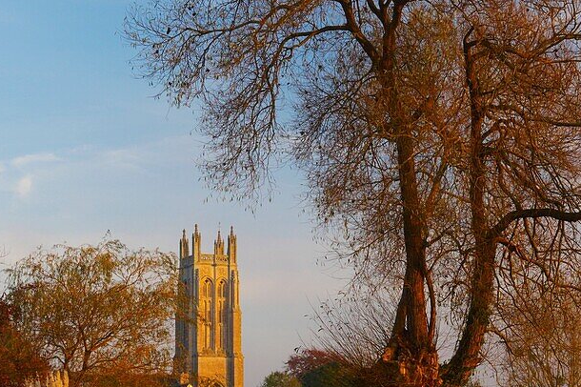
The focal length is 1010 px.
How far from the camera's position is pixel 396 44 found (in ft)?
66.1

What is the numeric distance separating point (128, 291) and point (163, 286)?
1638 mm

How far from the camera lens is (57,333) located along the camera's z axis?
41.5 m

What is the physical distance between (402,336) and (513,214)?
339cm

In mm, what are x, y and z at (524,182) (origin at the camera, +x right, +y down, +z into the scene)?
(4306, -202, 18618)

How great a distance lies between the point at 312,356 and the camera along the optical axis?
25.4 metres

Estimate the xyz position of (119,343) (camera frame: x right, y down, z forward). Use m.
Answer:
(-7.12, 6.25, 42.07)

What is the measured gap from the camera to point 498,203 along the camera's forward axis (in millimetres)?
18850

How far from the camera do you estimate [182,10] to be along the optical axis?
64.0ft

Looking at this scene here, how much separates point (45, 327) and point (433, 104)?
89.8 feet

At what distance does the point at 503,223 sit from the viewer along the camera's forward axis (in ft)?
61.5

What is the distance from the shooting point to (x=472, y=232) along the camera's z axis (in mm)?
18676

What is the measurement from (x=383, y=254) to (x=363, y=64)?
169 inches

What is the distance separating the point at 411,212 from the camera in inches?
731

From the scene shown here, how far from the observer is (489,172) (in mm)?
18883

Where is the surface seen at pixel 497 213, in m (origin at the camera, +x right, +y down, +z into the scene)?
(3.85, 0.38, 18.79)

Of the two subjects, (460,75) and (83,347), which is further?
(83,347)

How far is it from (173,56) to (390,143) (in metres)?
4.49

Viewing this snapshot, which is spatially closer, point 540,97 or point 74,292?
point 540,97

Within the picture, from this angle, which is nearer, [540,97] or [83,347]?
[540,97]

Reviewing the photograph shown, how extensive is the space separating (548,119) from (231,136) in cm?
598
